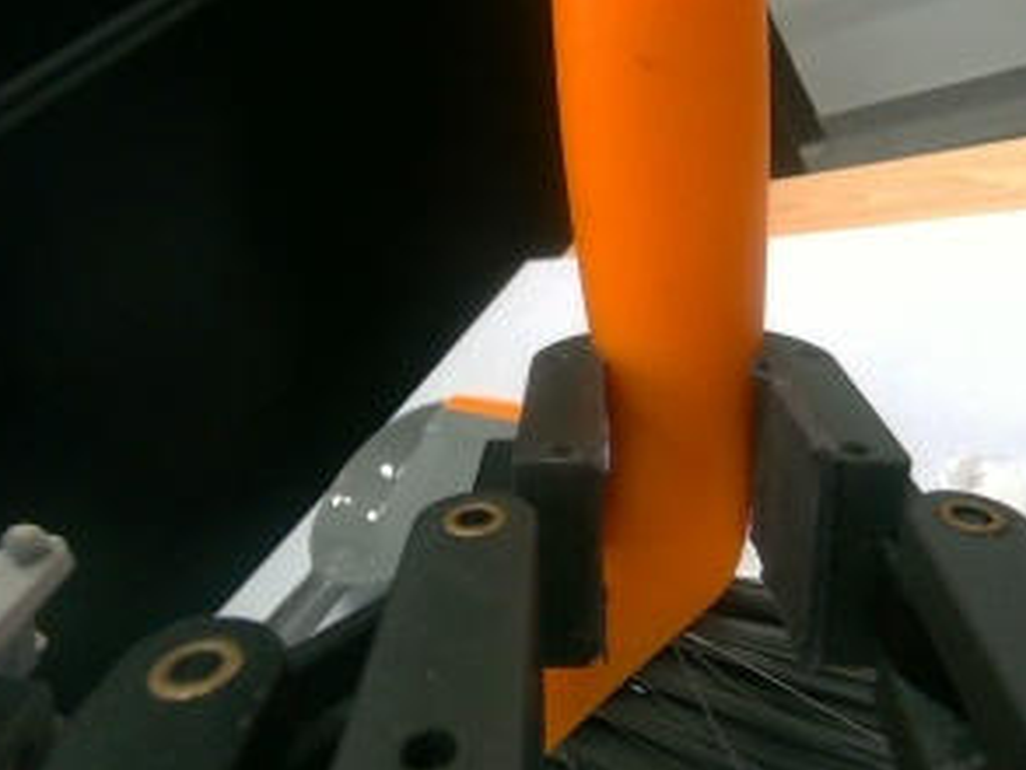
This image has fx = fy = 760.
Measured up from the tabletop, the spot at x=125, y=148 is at 25.3 cm.
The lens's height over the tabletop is 23.5 cm.
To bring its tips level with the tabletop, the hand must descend 17.1 cm.
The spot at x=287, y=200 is 15.6 cm above the tabletop.
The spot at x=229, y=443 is 5.2 cm above the tabletop.
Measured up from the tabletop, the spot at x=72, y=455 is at 12.3 cm.
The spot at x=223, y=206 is 18.3 cm above the tabletop.
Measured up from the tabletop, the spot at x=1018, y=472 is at 0.0 cm.
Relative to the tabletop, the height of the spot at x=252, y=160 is 19.5 cm.
